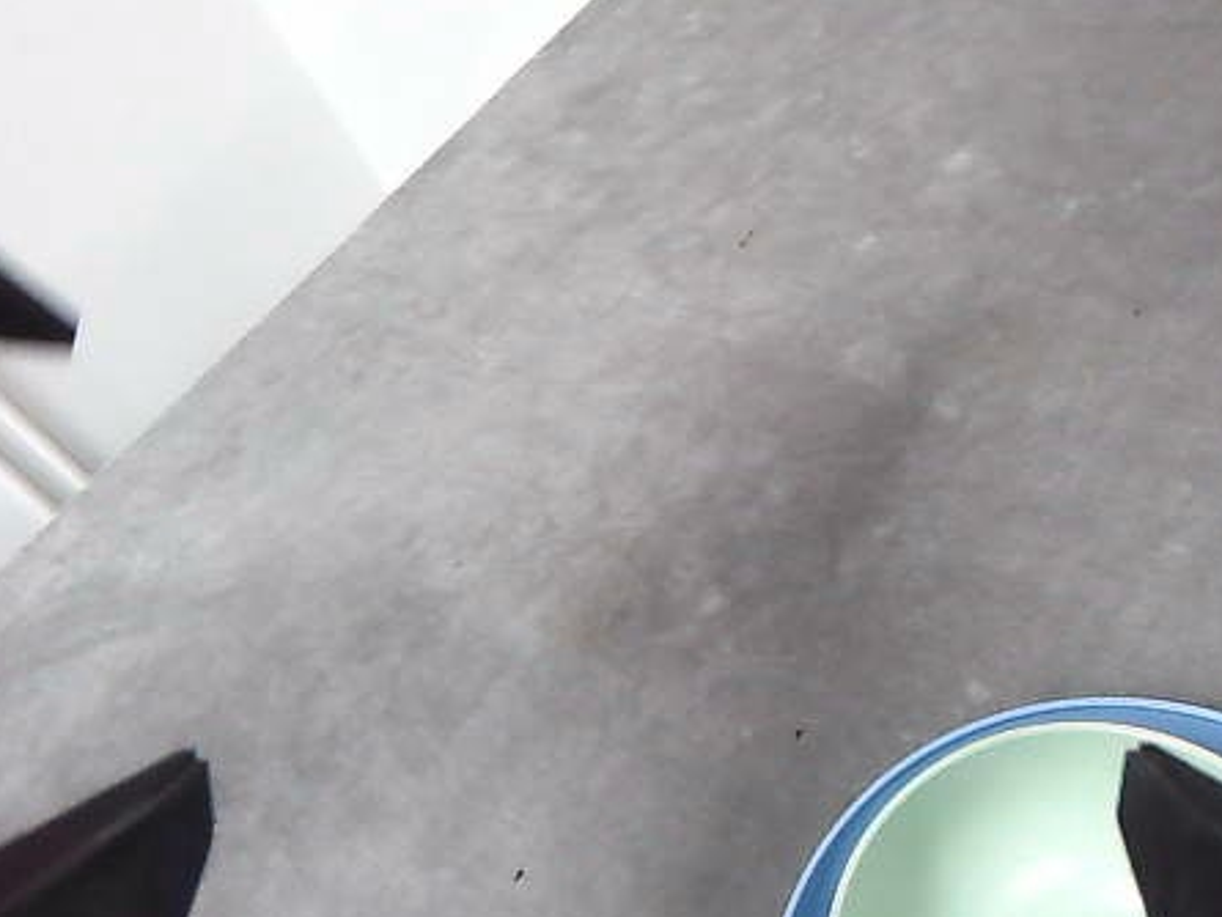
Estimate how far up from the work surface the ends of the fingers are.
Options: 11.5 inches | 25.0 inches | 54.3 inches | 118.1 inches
11.5 inches

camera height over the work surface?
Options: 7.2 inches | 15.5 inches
15.5 inches

